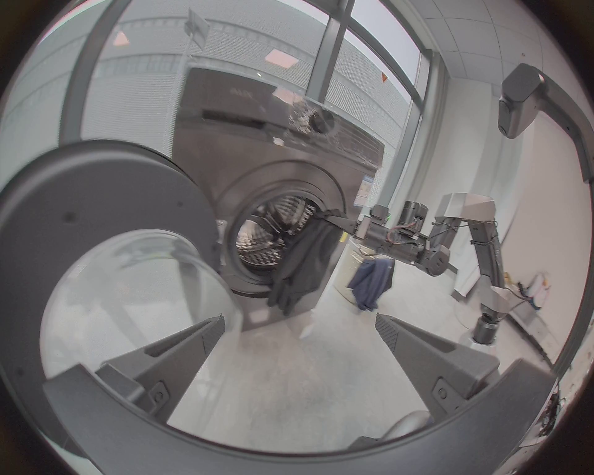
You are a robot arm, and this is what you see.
- the spot at x=308, y=186 camera depth: 42.0 centimeters
- distance between the spot at x=211, y=140 and the spot at x=347, y=272: 92.3 centimeters
- camera depth of the spot at x=441, y=227: 27.7 centimeters
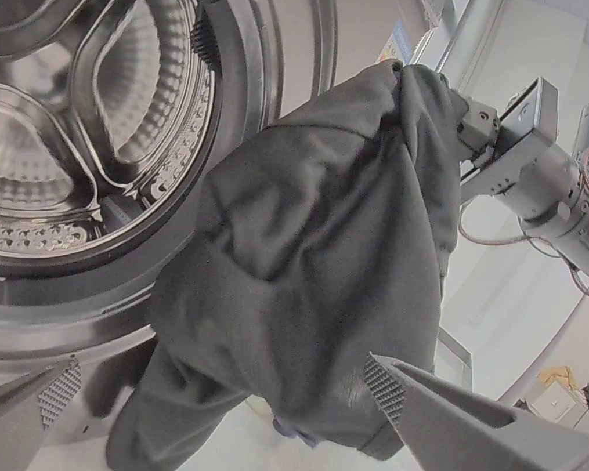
- the spot at x=55, y=328 camera depth: 20.6 centimeters
- distance between the spot at x=165, y=145 and the spot at x=97, y=430: 50.1 centimeters
- camera depth of the spot at x=165, y=145: 49.2 centimeters
